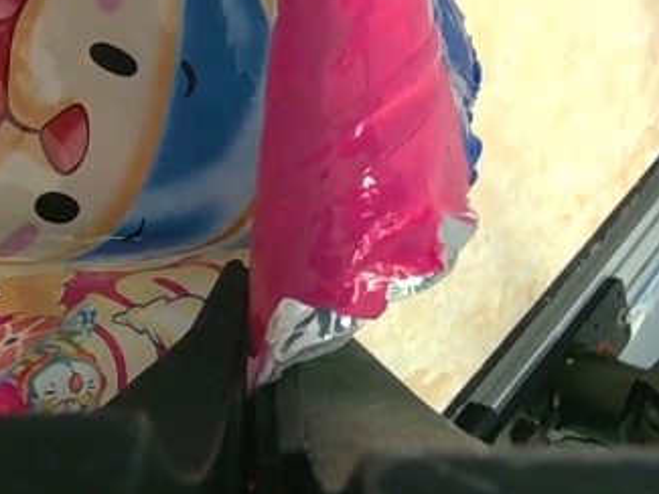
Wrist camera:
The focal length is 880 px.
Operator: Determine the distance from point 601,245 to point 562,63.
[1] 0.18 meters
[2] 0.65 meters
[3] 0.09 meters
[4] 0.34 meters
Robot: [1] 0.18 meters
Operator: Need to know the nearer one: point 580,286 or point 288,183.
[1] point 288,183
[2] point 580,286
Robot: [1] point 288,183
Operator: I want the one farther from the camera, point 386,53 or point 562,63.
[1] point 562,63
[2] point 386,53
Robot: [1] point 562,63
